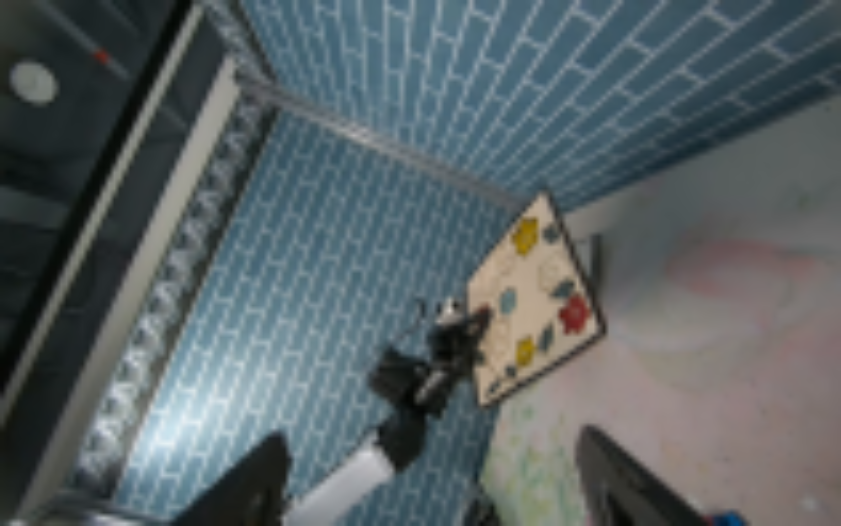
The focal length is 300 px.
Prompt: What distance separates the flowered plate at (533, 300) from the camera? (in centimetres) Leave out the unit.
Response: 35.2

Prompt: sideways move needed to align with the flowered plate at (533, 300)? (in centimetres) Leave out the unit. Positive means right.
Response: +13.0

